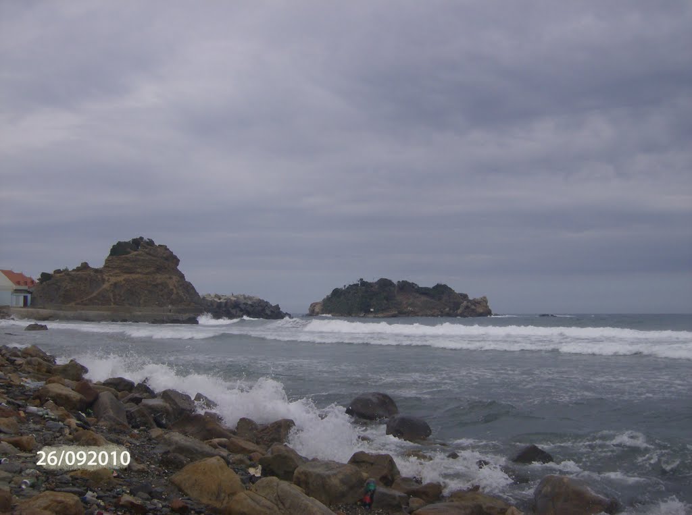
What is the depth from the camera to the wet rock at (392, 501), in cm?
627.3
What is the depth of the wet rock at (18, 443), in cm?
574.6
